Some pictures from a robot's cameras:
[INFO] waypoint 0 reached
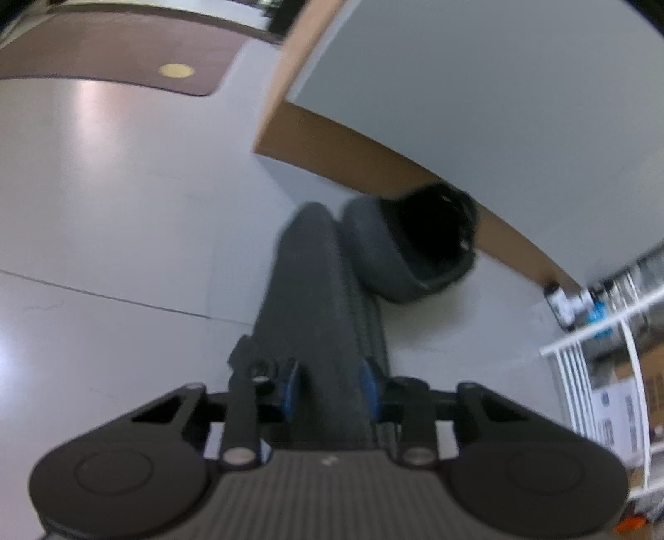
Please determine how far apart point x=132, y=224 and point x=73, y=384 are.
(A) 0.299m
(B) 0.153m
B
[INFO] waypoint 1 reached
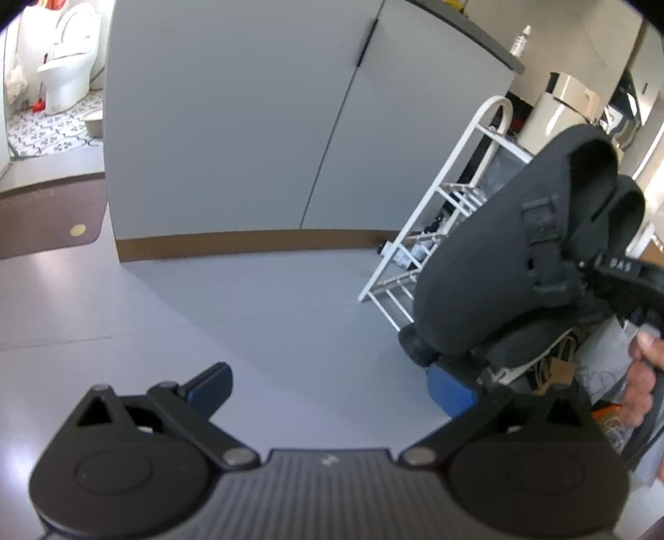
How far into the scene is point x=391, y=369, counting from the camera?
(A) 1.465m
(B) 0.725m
B
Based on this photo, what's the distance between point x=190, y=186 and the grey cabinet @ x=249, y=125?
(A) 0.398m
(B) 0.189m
B
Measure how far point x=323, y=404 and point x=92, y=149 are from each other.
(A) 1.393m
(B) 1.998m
A
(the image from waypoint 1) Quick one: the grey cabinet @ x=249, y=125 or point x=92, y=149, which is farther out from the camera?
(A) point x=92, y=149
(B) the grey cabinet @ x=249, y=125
A
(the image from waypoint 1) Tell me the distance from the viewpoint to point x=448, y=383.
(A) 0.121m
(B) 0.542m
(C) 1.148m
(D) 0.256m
A
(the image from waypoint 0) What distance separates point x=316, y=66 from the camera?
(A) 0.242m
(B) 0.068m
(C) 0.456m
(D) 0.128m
A
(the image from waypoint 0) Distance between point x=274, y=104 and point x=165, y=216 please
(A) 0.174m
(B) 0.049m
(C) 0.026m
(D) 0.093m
A
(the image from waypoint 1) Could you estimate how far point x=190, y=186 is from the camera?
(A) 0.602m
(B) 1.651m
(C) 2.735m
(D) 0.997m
A
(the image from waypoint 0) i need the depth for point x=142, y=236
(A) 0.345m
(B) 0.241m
B
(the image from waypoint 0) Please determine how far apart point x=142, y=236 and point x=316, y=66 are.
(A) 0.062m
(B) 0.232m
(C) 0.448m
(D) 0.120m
B
